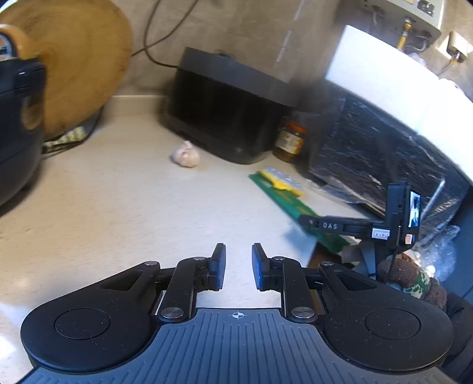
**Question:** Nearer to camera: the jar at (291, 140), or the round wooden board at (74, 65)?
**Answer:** The round wooden board.

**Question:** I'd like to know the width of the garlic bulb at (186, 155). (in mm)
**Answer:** ~54 millimetres.

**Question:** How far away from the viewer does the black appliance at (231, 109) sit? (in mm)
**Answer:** ~454 millimetres.

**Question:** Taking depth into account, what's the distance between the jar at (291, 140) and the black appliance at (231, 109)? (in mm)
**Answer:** ~248 millimetres.

